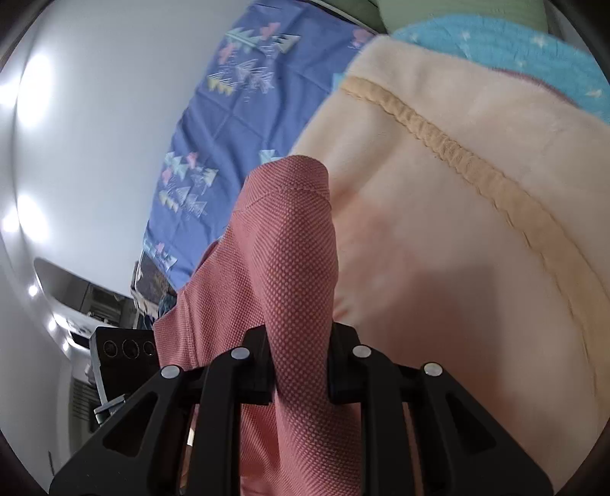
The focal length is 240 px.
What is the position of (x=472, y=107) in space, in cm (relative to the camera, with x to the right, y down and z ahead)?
(16.9, -13.8, 15.3)

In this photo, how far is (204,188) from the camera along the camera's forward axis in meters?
0.928

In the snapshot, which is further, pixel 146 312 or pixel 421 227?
pixel 146 312

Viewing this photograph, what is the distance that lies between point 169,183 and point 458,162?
112.7 cm

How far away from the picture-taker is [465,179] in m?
0.150

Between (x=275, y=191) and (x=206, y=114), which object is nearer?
(x=275, y=191)

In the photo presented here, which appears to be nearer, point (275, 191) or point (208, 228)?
point (275, 191)

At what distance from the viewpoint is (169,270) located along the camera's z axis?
1.197m

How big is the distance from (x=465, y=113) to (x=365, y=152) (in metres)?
0.157

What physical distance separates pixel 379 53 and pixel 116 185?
1446mm

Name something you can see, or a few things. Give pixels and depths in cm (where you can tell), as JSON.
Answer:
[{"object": "cream fleece blanket", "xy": [457, 237], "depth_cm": 14.2}, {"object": "turquoise sheet", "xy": [506, 50]}, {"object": "white wall", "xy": [95, 133]}]

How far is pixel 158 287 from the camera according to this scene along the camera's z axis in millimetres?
1355

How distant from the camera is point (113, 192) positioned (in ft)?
3.463

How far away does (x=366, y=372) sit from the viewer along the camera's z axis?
71 millimetres

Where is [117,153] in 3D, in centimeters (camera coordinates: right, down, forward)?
(-101.7, -51.5, 90.5)

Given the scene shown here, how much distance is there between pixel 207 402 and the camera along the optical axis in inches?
2.16

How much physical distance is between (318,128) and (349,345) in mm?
339

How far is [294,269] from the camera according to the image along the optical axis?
94mm
